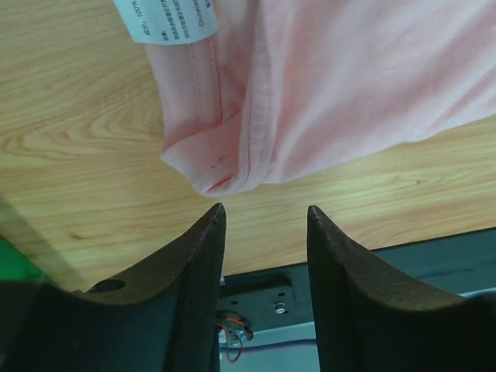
Does the white label appear to the left of the jaws?
1) Yes 2) No
Answer: 1
To reach the pink cloth located at (365, 40), which way would the white label need to slide across the image, right or left?
1) left 2) right
Answer: 2
With a forward move of 7 centimeters, do the fingertips end up beyond where they'd be level with the pink cloth located at (365, 40)?
1) No 2) Yes
Answer: 2
Will moving the gripper forward by 2.2 centimeters undershoot the white label at the fingertips?
1) Yes 2) No
Answer: 1
